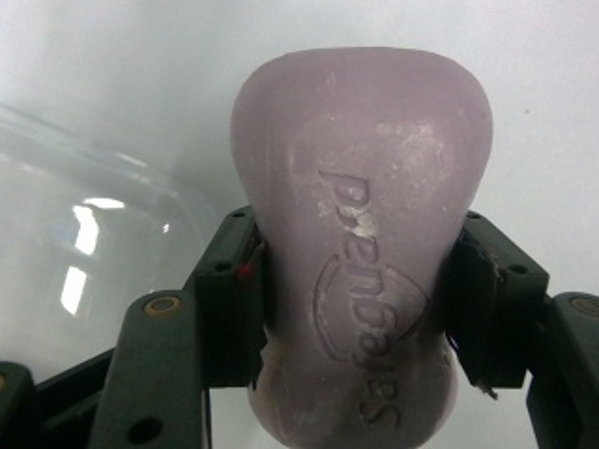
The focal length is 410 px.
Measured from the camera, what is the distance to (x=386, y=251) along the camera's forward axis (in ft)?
0.240

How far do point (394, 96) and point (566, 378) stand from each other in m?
0.053

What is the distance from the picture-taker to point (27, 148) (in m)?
0.145

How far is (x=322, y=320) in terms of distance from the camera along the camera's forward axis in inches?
3.05

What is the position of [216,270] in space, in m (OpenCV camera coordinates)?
(-0.015, 0.008, 0.076)

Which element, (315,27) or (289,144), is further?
(315,27)

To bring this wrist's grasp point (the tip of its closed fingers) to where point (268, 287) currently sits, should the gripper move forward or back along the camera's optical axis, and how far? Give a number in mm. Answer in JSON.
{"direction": "back", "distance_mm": 26}

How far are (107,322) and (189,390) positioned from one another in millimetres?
123

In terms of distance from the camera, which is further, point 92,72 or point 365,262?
point 92,72

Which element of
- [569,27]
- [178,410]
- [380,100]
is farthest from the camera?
[569,27]

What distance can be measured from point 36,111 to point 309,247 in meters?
0.123

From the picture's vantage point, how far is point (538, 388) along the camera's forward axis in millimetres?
70

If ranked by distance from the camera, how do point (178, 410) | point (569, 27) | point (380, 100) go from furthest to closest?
point (569, 27), point (380, 100), point (178, 410)

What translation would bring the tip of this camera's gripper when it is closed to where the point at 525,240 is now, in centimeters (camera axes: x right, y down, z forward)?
(7.1, 0.0, 3.7)

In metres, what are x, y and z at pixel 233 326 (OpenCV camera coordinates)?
(-0.012, 0.019, 0.076)

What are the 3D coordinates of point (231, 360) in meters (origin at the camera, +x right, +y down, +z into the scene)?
(-0.013, 0.026, 0.078)

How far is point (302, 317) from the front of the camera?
0.079 m

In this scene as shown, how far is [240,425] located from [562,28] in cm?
19.2

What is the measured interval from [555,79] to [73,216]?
7.01 inches

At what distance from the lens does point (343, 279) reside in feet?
0.246

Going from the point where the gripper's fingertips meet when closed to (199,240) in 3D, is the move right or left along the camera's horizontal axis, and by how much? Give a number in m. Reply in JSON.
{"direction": "left", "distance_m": 0.051}

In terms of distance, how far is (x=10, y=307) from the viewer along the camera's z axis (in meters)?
0.158

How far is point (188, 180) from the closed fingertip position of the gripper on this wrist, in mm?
68

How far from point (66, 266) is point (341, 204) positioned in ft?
0.418

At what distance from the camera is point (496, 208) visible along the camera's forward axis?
0.482 ft

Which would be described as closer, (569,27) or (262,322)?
(262,322)

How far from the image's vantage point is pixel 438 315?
0.084 metres
